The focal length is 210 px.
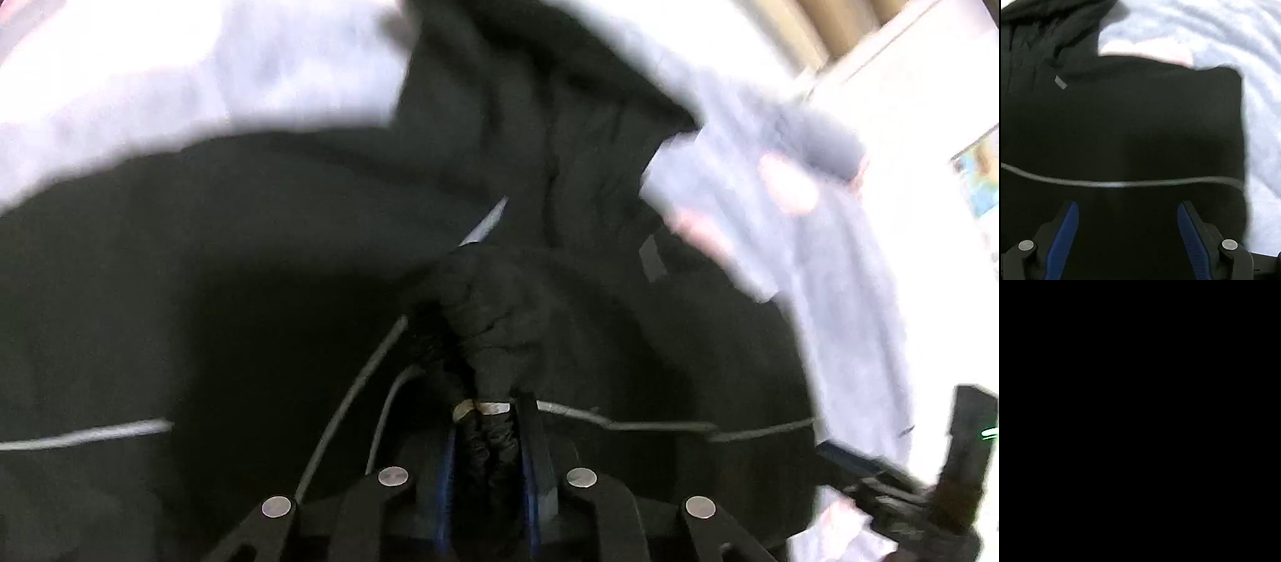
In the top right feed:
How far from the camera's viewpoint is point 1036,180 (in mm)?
189

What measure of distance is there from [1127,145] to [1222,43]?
21.3 cm

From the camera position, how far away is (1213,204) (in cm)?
17.3

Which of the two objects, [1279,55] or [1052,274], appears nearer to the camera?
[1052,274]

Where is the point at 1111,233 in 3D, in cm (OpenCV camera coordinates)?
(-2.4, 7.9, 16.7)

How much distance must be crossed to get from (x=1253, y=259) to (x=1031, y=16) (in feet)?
1.32

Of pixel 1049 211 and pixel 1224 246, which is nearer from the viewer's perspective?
pixel 1224 246

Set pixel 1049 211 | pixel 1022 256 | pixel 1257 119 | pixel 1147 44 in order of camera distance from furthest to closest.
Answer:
pixel 1147 44, pixel 1257 119, pixel 1049 211, pixel 1022 256

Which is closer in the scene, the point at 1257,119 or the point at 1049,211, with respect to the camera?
the point at 1049,211

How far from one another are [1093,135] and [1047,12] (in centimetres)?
24.4

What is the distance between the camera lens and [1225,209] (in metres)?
0.17

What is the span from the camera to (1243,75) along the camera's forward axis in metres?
0.25

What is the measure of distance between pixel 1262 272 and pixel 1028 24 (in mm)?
418

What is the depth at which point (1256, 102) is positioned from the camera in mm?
237

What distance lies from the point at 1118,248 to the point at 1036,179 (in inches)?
4.09

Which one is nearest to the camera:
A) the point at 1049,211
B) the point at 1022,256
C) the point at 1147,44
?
the point at 1022,256

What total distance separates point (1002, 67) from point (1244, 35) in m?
0.37

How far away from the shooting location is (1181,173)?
182 millimetres

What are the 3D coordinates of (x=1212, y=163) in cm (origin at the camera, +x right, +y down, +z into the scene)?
(6.5, 2.1, 18.5)

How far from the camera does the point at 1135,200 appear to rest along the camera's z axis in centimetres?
17.6

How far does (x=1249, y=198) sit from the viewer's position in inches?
7.93

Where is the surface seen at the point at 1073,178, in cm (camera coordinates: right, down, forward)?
(-6.2, 3.5, 18.8)

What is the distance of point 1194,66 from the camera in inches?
10.35
